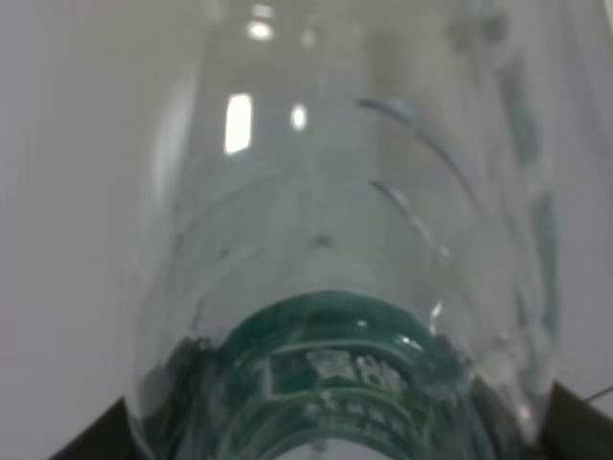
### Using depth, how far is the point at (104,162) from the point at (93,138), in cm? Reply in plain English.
Looks like 1.0cm.

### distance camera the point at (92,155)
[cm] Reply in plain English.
Approximately 23.0cm.

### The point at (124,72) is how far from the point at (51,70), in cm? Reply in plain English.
Straight line: 2.7cm.

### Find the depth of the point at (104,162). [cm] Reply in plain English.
The depth is 23.2cm.

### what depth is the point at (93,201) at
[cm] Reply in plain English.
The camera is 23.1cm from the point at (93,201).

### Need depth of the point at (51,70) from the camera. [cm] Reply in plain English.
About 22.8cm.

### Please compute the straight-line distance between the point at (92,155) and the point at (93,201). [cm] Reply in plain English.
I get 1.8cm.

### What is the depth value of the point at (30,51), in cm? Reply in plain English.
Approximately 22.8cm.

